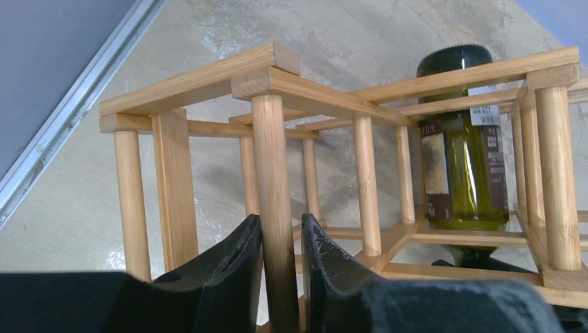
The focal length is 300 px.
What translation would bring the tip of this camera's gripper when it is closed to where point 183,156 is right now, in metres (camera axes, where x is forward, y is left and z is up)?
(0.035, 0.063, 0.033)

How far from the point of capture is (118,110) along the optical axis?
0.16 m

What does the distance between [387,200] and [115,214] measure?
1.042ft

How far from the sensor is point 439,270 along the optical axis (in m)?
0.20

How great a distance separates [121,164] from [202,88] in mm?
76

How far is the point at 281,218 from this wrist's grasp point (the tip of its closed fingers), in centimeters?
2.8

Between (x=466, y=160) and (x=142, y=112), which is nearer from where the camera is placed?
(x=142, y=112)

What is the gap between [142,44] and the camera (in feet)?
1.06

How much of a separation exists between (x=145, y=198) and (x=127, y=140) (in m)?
0.17

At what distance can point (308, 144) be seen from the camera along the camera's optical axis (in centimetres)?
34.7

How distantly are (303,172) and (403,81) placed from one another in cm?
19.3

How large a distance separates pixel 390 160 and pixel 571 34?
1.160ft

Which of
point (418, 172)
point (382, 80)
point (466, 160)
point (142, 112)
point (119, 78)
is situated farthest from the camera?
point (382, 80)

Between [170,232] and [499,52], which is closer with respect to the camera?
[170,232]

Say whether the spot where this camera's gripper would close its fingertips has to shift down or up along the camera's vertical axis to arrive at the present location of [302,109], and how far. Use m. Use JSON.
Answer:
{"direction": "up", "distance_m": 0.056}

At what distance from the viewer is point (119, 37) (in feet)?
1.09

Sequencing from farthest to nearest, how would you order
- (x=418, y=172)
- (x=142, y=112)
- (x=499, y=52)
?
(x=499, y=52), (x=418, y=172), (x=142, y=112)

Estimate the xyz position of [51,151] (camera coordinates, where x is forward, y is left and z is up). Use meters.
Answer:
(0.308, 0.258, 0.019)

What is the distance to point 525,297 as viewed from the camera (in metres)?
0.03

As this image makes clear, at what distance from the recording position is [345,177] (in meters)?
0.37

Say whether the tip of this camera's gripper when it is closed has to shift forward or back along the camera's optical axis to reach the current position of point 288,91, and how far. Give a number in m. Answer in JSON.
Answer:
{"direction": "back", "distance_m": 0.027}

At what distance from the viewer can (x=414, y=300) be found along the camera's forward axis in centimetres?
3.2

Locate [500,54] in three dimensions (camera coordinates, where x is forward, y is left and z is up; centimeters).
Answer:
(43.0, -29.5, 16.8)

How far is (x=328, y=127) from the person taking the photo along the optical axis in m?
0.33

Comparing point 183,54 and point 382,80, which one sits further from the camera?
point 382,80

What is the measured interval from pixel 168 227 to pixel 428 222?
263mm

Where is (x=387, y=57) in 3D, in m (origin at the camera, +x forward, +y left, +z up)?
(0.388, -0.117, 0.146)
